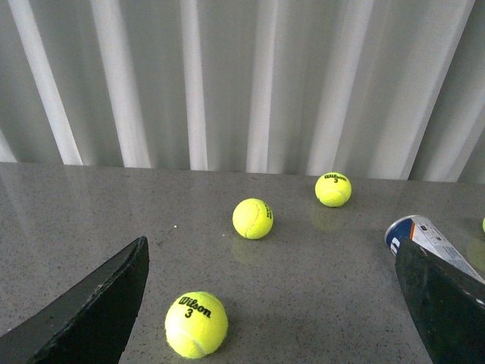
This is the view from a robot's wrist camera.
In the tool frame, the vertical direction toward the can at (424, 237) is down.
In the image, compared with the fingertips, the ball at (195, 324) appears lower.
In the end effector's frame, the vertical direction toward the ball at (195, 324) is down.
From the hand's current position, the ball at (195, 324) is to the left.
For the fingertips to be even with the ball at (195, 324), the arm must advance 121 millimetres.
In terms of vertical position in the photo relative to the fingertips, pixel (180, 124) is further up.
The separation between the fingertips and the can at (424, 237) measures 372 millimetres.
